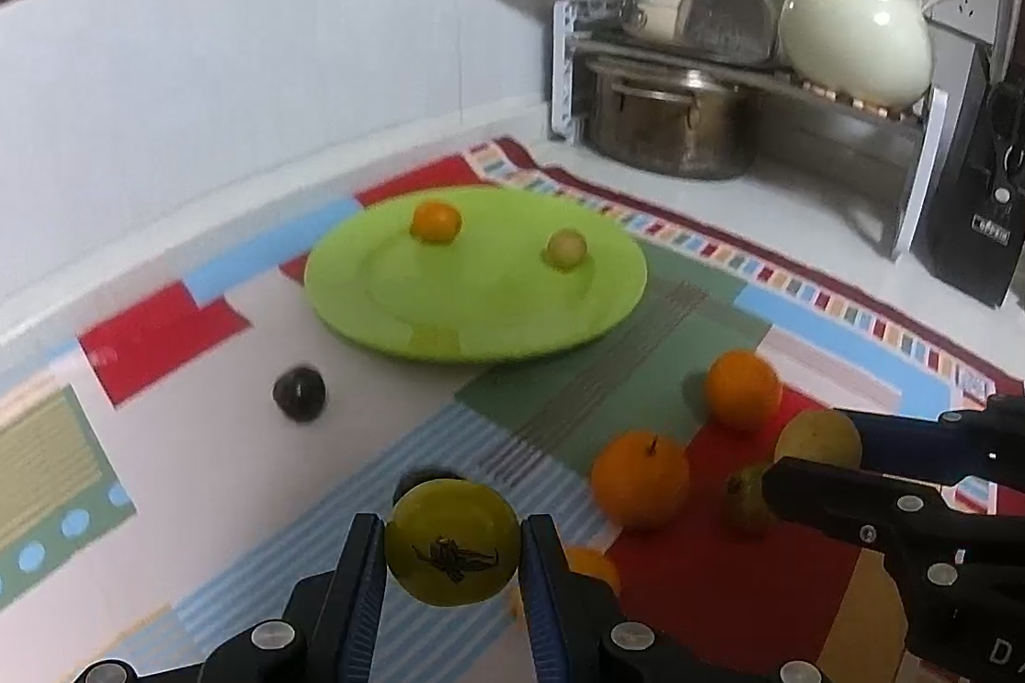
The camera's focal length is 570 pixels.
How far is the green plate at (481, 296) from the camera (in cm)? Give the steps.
Real size ~ 21.6 cm
Opposite edges: (304, 274), (646, 274)
Apparent size = 646 - 304 = 342 px
Distance from the camera = focal length * real size / apparent size = 570 * 21.6 / 342 = 36.0 cm
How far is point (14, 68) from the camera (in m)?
0.221
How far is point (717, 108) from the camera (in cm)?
45.3
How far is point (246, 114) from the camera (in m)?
0.362
